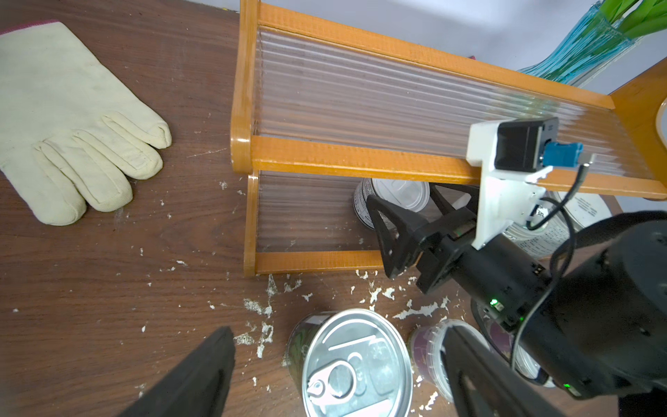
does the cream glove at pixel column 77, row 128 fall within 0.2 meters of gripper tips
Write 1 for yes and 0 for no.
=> 0
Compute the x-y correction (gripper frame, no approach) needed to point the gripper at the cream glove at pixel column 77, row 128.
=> 0.278 meters to the left / 0.044 meters up
